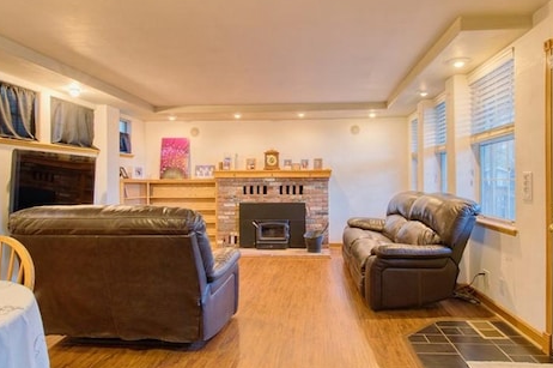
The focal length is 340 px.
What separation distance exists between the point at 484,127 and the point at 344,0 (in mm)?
2081

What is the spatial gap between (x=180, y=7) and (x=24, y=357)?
227 centimetres

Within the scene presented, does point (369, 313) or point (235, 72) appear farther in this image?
point (235, 72)

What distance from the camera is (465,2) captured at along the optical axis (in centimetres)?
235

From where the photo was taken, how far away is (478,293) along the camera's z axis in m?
3.33

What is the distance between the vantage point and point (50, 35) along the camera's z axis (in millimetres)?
3002

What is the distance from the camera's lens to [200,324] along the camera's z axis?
7.77 feet

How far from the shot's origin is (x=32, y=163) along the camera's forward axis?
3.78 m

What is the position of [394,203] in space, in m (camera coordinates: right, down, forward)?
(1.74, 0.28, 4.88)

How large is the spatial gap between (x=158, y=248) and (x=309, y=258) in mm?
3472

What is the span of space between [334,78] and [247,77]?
1070mm

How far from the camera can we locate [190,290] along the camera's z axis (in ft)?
7.62

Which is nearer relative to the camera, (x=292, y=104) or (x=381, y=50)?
(x=381, y=50)

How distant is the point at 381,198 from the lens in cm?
621

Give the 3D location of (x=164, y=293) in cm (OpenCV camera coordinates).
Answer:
(-76, 75, 234)

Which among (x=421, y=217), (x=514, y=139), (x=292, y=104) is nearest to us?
(x=514, y=139)

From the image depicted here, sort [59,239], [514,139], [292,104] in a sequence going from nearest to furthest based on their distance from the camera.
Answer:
[59,239] < [514,139] < [292,104]

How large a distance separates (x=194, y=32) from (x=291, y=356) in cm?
267

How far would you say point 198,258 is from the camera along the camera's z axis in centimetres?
228

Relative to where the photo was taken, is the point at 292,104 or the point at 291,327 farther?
the point at 292,104

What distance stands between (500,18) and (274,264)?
3934 mm

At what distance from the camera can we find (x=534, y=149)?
2.42m

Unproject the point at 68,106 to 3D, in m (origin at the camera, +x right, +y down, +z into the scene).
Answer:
(-2.71, -1.02, 4.56)
